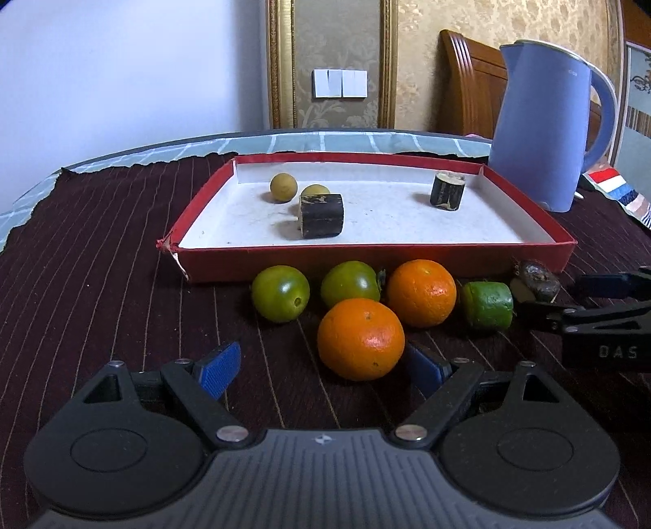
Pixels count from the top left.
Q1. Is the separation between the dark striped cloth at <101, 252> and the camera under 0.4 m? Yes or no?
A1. Yes

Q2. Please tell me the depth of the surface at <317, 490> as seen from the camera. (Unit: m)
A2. Roughly 0.044 m

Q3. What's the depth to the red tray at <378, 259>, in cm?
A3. Roughly 18.7 cm

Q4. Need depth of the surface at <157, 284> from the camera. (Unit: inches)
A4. Roughly 8.1 in

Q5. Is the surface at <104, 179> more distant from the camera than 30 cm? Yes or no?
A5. Yes

